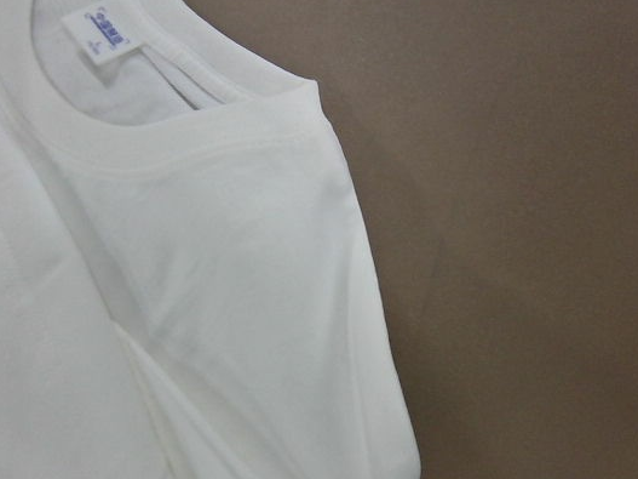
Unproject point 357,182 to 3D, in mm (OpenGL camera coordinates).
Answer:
(17, 24, -241)

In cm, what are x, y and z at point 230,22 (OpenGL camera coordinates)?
(-4.1, 10.2, -26.6)

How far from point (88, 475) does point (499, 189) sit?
20.4cm

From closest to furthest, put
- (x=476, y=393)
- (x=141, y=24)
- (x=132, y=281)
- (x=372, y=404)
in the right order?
(x=372, y=404), (x=476, y=393), (x=132, y=281), (x=141, y=24)

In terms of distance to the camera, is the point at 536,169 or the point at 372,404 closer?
the point at 372,404

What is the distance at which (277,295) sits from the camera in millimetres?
227

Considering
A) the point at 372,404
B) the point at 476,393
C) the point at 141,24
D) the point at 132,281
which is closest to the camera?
the point at 372,404

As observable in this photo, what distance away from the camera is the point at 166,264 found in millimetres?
240

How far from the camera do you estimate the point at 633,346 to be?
0.22m

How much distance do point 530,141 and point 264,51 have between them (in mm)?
126

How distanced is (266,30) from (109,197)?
4.10 inches

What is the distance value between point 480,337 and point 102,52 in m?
0.21

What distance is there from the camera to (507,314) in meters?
0.22

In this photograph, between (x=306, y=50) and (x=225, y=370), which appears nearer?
(x=225, y=370)

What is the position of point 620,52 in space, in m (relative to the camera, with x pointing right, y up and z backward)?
(0.133, 0.082, -0.242)

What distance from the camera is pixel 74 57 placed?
0.27m

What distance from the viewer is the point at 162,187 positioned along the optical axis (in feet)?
0.81

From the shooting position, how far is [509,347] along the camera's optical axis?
0.724 ft

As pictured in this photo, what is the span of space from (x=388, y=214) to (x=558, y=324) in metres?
0.08

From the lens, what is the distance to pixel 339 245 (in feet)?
0.75

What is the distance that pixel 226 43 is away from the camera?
10.32 inches

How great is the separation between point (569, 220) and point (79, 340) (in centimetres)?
21.1

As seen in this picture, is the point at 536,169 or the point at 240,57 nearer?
the point at 536,169
